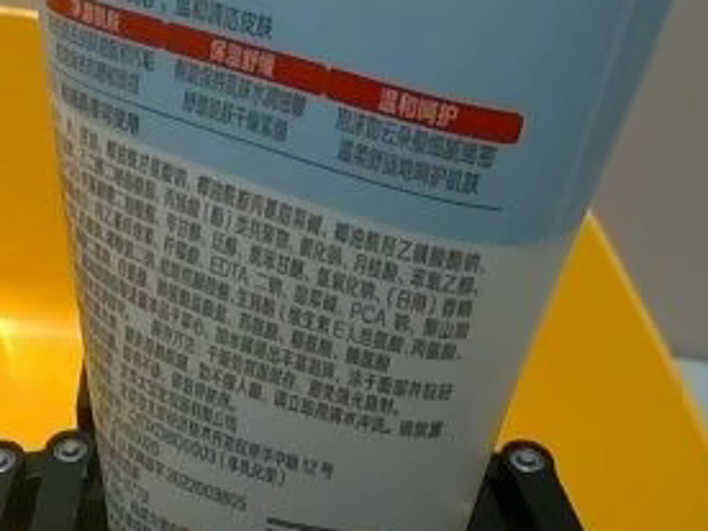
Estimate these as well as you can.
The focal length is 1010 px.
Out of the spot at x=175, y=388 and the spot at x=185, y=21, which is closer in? the spot at x=185, y=21
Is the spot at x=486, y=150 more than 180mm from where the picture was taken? no
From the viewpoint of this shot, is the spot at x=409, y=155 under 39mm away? no
